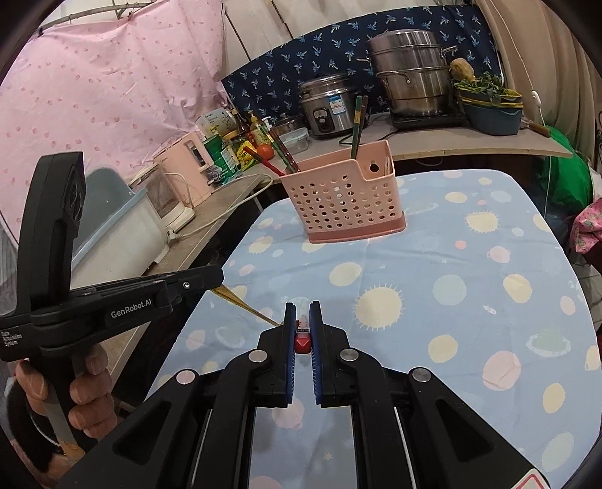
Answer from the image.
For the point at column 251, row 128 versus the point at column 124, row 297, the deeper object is the point at column 251, row 128.
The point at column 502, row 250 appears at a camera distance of 24.9 centimeters.
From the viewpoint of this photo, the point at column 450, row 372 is 18.4 centimeters away.
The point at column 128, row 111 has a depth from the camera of 57.2 centimeters.
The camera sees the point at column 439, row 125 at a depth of 60.4 centimeters.
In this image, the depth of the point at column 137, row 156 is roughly 66.8 centimeters.
